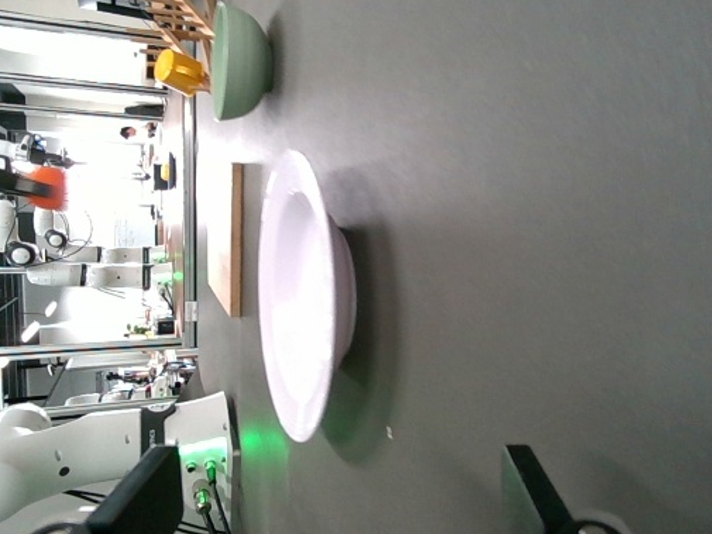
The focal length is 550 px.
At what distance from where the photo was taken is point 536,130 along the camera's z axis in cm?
20.7

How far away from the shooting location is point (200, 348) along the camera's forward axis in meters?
1.443

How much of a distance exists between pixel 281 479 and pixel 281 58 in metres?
0.460

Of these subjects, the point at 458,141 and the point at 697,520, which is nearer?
the point at 697,520

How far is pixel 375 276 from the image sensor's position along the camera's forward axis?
35.0 cm

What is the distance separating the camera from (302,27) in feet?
1.679

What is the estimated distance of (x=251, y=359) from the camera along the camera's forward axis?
76.6cm

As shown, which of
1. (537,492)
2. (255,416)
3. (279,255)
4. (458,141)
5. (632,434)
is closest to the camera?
(537,492)

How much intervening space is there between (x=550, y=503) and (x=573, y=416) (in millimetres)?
81

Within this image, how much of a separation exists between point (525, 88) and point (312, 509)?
410 mm

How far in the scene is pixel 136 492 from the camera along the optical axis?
0.415 feet

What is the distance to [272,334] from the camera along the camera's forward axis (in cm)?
49.5

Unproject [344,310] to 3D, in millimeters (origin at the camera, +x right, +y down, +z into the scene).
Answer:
(-7, 28, 355)

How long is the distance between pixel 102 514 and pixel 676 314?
15.4 cm

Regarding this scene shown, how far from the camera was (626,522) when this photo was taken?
0.546 ft

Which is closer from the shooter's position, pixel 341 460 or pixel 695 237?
pixel 695 237

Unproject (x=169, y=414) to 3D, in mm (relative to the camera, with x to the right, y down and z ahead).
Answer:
(-310, 247, 911)

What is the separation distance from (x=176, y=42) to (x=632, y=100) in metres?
1.228

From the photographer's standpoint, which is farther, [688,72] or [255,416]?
[255,416]

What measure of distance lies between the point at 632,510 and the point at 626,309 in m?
0.062

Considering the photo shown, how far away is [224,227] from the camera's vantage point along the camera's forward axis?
35.46 inches

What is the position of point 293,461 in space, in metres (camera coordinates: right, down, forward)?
(-0.062, 0.195, 0.545)

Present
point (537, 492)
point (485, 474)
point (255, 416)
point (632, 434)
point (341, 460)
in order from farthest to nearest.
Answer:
point (255, 416) → point (341, 460) → point (485, 474) → point (632, 434) → point (537, 492)
